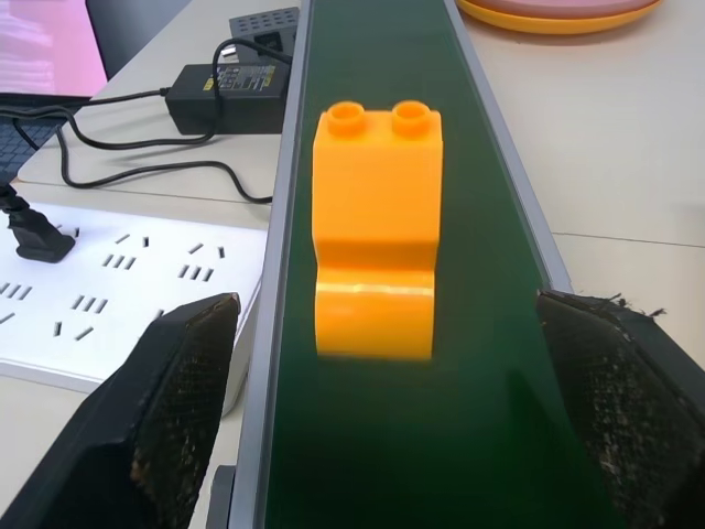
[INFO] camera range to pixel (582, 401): 0.081m.
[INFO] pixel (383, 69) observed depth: 0.218m.
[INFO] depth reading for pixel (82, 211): 0.240m.
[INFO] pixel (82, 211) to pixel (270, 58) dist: 0.176m.
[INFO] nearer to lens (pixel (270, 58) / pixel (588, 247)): Pixel (588, 247).
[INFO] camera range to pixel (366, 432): 0.105m.
